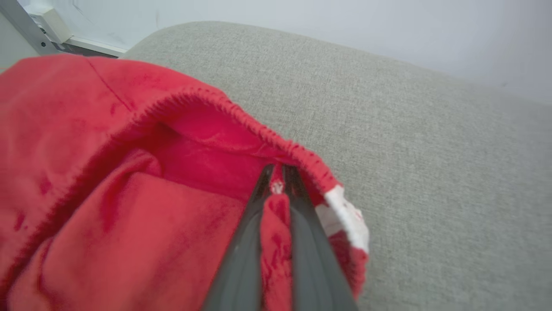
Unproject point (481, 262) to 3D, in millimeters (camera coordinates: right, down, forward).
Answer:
(88, 49, 86)

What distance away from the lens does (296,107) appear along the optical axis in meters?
0.129

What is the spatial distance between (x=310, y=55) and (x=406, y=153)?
99 millimetres

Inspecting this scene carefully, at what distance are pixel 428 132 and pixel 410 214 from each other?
0.185 ft

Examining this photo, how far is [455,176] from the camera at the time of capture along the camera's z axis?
0.108m

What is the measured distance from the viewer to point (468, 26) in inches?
11.41

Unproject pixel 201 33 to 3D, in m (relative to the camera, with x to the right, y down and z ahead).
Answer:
(-0.062, -0.097, 0.176)

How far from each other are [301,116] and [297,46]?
77 mm

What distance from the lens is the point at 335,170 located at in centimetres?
10.7

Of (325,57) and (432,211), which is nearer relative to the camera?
(432,211)

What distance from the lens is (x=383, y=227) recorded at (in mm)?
93

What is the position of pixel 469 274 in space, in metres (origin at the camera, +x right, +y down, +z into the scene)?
(0.081, 0.052, 0.083)

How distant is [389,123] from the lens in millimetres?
126

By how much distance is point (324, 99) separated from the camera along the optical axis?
0.134 metres

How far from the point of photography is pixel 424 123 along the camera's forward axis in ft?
0.421

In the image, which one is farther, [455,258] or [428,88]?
[428,88]

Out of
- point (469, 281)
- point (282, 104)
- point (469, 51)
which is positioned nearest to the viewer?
point (469, 281)

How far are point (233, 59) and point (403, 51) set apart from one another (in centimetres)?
32.8

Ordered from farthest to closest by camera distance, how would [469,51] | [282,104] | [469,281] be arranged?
[469,51], [282,104], [469,281]

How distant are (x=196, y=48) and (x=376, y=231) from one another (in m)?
0.170

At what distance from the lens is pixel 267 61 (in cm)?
15.5

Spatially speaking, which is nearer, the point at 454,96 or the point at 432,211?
the point at 432,211

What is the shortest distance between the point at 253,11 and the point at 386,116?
0.351m
